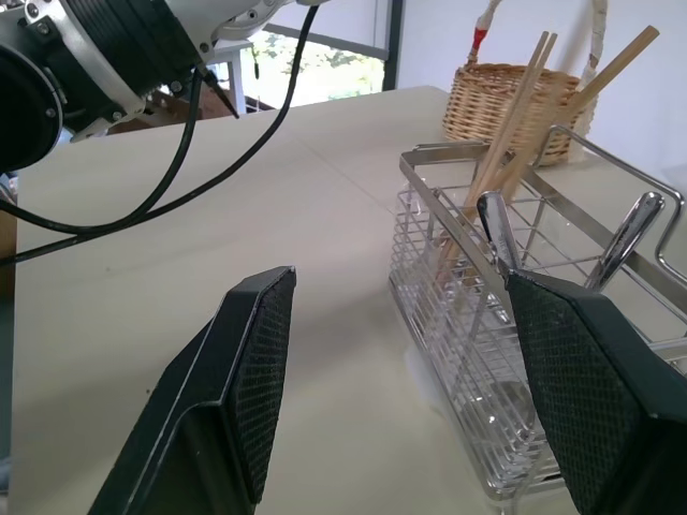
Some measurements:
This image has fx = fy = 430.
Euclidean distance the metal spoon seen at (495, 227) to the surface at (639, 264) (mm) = 81
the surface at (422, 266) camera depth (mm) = 331
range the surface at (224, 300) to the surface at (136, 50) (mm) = 181
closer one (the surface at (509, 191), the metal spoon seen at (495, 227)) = metal spoon seen at (495, 227)
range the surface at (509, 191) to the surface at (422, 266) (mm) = 84
